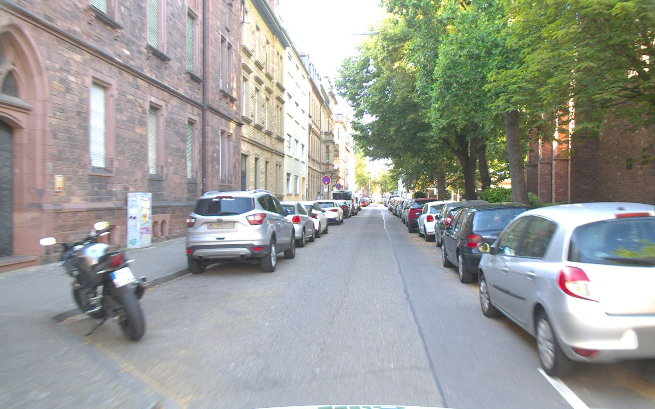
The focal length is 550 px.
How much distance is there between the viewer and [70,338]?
6.20 meters

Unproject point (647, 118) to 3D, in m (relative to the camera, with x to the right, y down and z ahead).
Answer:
(6.97, -1.75, 12.19)

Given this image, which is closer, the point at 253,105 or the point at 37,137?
the point at 37,137

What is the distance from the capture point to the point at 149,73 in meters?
15.9

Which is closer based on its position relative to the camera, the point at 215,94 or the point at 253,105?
the point at 215,94

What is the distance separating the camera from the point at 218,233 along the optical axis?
435 inches

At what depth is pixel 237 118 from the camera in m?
25.1

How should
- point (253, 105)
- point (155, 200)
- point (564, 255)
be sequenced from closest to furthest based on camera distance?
point (564, 255) < point (155, 200) < point (253, 105)

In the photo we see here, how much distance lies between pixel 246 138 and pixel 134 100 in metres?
12.0

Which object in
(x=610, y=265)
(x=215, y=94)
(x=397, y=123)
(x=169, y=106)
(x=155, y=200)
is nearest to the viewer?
(x=610, y=265)

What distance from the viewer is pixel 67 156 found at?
38.7 feet

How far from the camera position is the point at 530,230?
5.99m

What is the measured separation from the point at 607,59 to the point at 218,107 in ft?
48.2

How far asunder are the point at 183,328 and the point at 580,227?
4.72 m

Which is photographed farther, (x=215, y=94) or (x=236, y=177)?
(x=236, y=177)

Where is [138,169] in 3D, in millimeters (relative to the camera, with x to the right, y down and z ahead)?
(-5381, -834, 15240)

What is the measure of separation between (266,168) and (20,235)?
21.7m

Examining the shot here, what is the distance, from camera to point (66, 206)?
38.5 feet

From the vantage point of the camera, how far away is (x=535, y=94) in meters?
14.9

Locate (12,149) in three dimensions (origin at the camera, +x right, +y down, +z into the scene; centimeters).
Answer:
(-630, -98, 1084)

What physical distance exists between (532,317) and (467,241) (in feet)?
15.7

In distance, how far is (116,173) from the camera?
1390 centimetres

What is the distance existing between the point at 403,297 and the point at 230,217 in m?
4.00
